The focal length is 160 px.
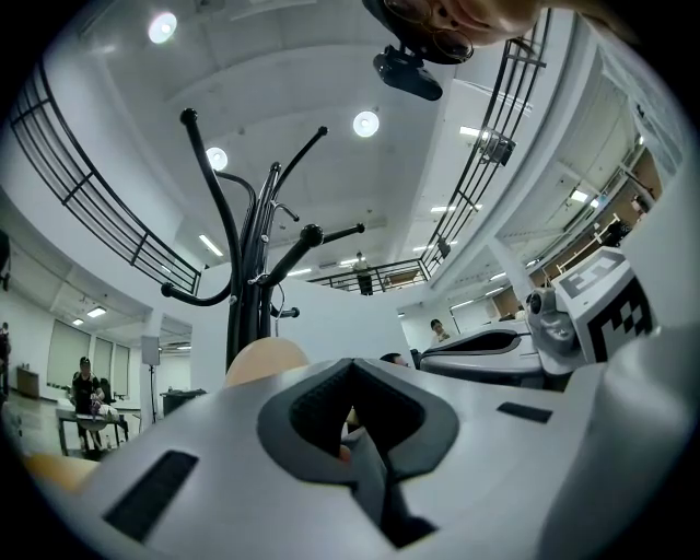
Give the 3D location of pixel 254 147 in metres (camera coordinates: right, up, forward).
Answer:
(-2.180, 3.038, 2.839)

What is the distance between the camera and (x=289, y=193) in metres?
4.215

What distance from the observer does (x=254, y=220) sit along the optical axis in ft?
0.835

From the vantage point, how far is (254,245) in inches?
9.06

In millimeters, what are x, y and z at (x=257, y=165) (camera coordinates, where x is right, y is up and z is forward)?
(-2245, 2786, 3230)

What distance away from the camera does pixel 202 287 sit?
274.1 cm

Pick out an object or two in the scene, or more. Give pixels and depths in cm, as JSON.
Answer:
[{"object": "black coat rack", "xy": [246, 252], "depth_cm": 22.0}]

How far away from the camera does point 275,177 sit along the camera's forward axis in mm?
333

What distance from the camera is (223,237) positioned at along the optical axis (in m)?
4.176

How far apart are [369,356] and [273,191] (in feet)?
7.650

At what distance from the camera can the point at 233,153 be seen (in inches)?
108.36

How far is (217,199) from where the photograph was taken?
166mm

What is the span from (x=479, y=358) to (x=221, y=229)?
5.605 m
